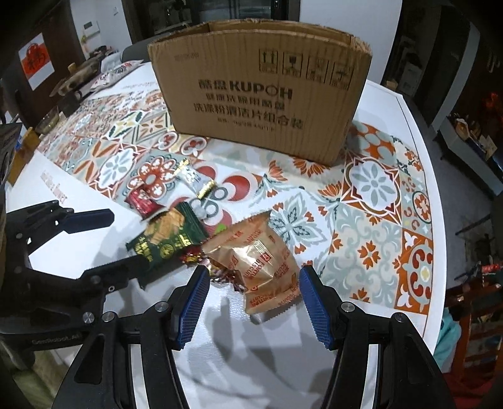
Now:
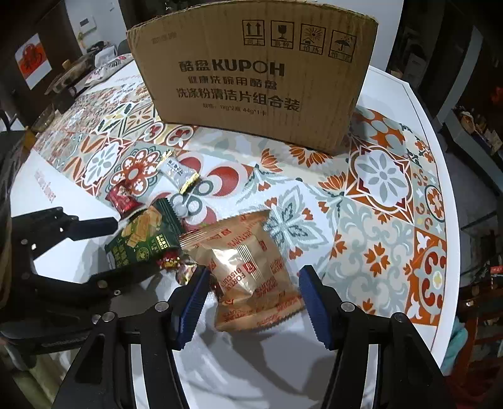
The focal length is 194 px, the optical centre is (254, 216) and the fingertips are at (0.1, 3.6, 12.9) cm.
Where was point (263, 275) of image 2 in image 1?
[277, 261]
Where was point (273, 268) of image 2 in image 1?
[284, 254]
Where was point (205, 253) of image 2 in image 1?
[227, 251]
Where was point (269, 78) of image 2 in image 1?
[279, 100]
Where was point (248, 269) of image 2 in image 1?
[265, 259]
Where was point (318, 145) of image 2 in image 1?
[318, 158]
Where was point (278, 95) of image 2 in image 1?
[286, 115]
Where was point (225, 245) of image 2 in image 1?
[242, 243]
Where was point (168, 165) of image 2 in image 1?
[185, 172]
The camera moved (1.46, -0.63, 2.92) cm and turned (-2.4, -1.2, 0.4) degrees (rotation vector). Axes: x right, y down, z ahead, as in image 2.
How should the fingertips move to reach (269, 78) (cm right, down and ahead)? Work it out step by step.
Match in image 1: (279, 100)
Lens distortion: large, but it has little effect on this depth
Without the rotation = (279, 100) rotated by (2.4, 1.2, -0.4) degrees = (283, 88)
Disparity in x = 283 - 269 = 14 px
Pixels from centre = 283 - 254 = 29 px
Depth = (focal length · move right - pixels from centre · move ahead) / disparity = (194 · 1.46 - 29 · 2.92) / 14 = (283.24 - 84.68) / 14 = 198.56 / 14 = 14.2 cm
Right of the camera ≈ 1.4 cm
Down from the camera ≈ -12.4 cm
From the fingertips = (right, down, depth) - fingertips = (1.4, -12.4, 14.2) - (0.1, 3.6, 12.9) = (1.3, -16.0, 1.3) cm
Is that point where the fingertips would close? no
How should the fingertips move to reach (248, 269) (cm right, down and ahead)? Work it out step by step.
Match in image 1: (265, 259)
Lens distortion: small
Without the rotation = (265, 259) rotated by (2.4, 1.2, -0.4) degrees = (269, 251)
Disparity in x = 269 - 248 = 21 px
Pixels from centre = 269 - 254 = 15 px
Depth = (focal length · move right - pixels from centre · move ahead) / disparity = (194 · 1.46 - 15 · 2.92) / 21 = (283.24 - 43.8) / 21 = 239.44 / 21 = 11.4 cm
Right of the camera = (x - centre x) · depth / focal length = (248 - 254) · 11.4 / 194 = -0.4 cm
Down from the camera = (y - centre y) · depth / focal length = (269 - 216) · 11.4 / 194 = 3.1 cm
From the fingertips = (right, down, depth) - fingertips = (-0.4, 3.1, 11.4) - (0.1, 3.6, 12.9) = (-0.5, -0.5, -1.5) cm
Is that point where the fingertips would close? yes
